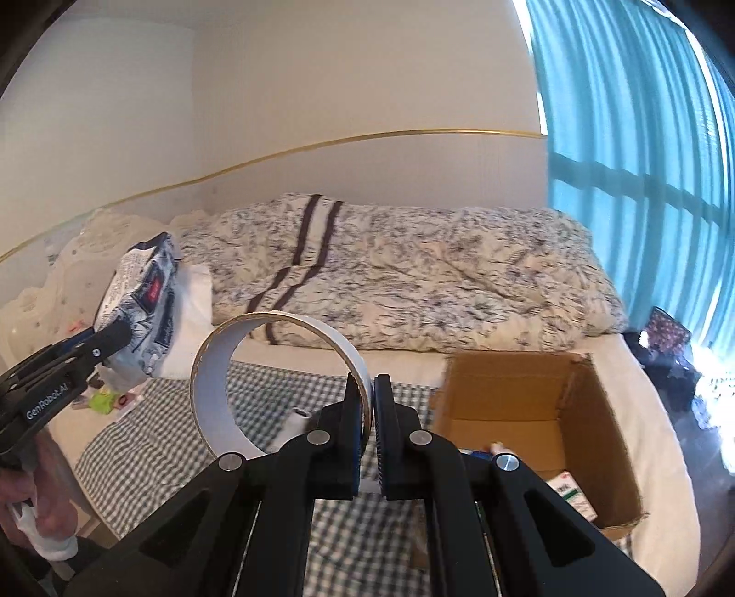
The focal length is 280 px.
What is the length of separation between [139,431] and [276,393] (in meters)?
0.36

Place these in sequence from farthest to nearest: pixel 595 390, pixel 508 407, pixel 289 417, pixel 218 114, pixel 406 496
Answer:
pixel 218 114
pixel 289 417
pixel 508 407
pixel 595 390
pixel 406 496

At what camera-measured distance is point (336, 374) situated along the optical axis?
24.39 inches

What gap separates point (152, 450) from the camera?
409mm

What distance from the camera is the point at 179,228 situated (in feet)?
4.58

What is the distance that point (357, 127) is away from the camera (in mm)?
1176

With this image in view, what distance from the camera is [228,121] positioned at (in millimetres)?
1323

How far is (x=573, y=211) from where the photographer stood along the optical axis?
42.58 inches

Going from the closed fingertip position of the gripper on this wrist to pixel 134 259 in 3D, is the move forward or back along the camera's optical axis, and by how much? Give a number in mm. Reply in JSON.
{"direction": "forward", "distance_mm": 49}

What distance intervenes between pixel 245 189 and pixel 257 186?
0.10 m

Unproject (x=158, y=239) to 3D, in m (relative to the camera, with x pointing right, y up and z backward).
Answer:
(-0.176, 0.059, -0.187)

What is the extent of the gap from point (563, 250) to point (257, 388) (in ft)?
2.89

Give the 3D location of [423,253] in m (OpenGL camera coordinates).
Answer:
(0.180, 0.176, -0.884)

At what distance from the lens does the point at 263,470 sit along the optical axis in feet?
0.22

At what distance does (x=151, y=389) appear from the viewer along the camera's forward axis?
576 mm

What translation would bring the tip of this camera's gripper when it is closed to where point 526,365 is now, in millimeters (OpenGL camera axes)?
(232, -47, -233)

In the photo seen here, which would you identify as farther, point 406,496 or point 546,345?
point 546,345

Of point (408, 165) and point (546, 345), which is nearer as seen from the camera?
point (546, 345)

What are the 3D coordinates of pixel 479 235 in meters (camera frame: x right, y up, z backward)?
(0.336, 0.217, -0.784)

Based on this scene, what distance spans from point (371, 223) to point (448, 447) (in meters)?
1.07

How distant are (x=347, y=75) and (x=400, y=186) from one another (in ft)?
2.18

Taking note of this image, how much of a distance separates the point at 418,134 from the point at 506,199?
0.50 meters

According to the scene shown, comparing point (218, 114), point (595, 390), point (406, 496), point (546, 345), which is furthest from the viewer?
point (218, 114)

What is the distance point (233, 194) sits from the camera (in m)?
1.53

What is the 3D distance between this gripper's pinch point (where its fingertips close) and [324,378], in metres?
0.50

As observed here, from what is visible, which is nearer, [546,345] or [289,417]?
[289,417]

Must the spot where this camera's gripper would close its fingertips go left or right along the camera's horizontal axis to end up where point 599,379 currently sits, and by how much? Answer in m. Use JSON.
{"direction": "right", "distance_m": 0.311}
